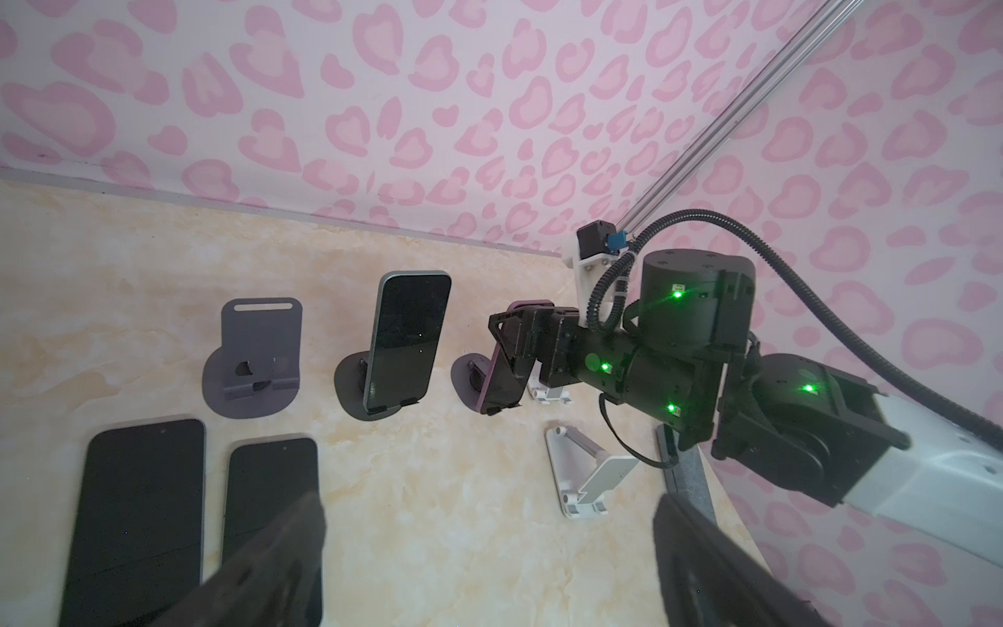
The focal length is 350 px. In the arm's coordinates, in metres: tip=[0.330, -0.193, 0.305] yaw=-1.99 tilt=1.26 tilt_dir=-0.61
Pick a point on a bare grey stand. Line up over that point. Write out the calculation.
Bare grey stand: pixel (260, 348)
Spot straight below the gripper: (303, 614)
Gap right in the picture ≈ -0.100 m
Gap up in the picture ≈ 0.162 m
Picture right, in the arm's axes = (cos(yaw), sin(yaw)) = (cos(-1.99), sin(-1.99)) = (-0.407, -0.913)
Picture up, in the arm's axes = (-sin(yaw), cos(yaw)) = (0.913, -0.407)
Move = gap right × picture right + gap up × picture up = -0.100 × (-0.407, -0.913) + 0.162 × (0.913, -0.407) = (0.189, 0.025) m
Goal = tip + move = (0.330, -0.193) + (0.189, 0.025) = (0.519, -0.168) m
Length of the move = √(0.189² + 0.025²) = 0.191 m
Lined up already (within 0.02 m)? 0.191 ≥ 0.02, so no
